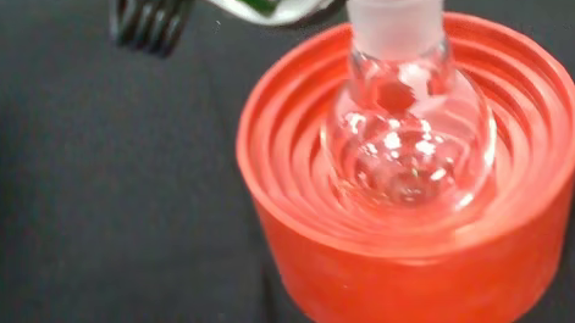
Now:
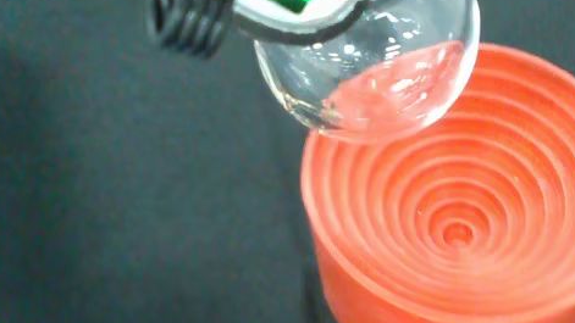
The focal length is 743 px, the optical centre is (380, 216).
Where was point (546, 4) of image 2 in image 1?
[494, 1]
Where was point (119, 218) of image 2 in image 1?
[74, 231]
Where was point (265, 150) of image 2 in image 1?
[221, 156]
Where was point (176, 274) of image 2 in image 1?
[130, 277]
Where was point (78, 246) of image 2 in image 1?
[33, 261]
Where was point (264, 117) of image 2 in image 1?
[220, 127]
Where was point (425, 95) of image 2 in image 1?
moved
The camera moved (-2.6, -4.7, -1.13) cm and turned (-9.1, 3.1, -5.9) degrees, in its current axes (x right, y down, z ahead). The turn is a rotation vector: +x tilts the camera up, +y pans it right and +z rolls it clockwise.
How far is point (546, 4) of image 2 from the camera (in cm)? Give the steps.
Same point in image 1: (494, 1)
Lens distortion: small
Without the rotation = (494, 1) rotated by (9.1, -3.1, 5.9) degrees = (488, -120)
Shift in y = -120 - 4 = -124 px
Pixels from centre = -120 - 216 = -336 px
Depth = (focal length * move down - pixels from centre * move ahead) / shift = (743 * (-4.7) - (-336) * (-1.13)) / (-124) = (-3492.1 - 379.68) / (-124) = -3871.78 / (-124) = 31.2 cm
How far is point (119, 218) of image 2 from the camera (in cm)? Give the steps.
Same point in image 1: (74, 231)
Lens distortion: small
Without the rotation = (74, 231) rotated by (9.1, -3.1, 5.9) degrees = (28, 76)
Shift in y = 76 - 218 = -142 px
Pixels from centre = 76 - 216 = -140 px
Depth = (focal length * move down - pixels from centre * move ahead) / shift = (743 * (-4.7) - (-140) * (-1.13)) / (-142) = (-3492.1 - 158.2) / (-142) = -3650.3 / (-142) = 25.7 cm
